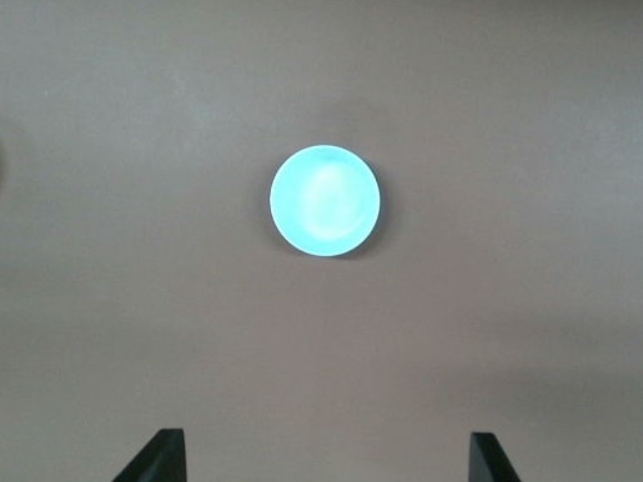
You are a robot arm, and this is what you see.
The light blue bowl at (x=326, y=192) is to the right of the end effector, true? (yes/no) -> no
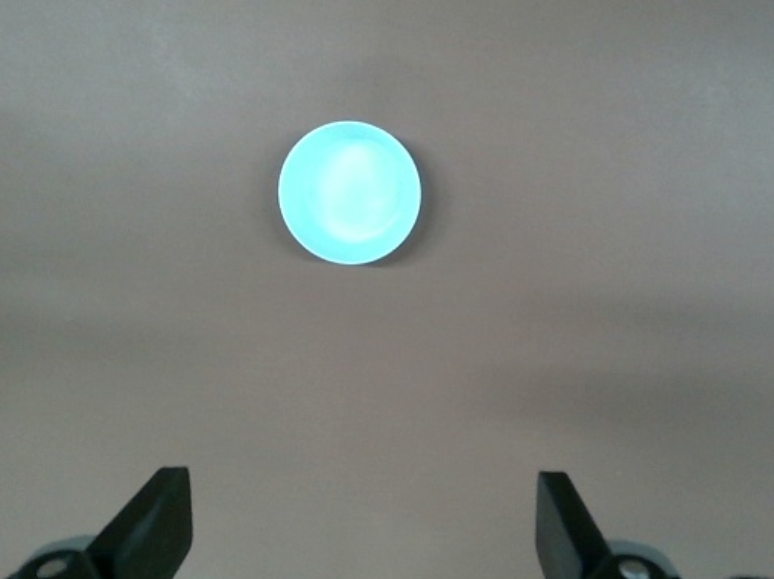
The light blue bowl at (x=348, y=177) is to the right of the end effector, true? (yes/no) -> no
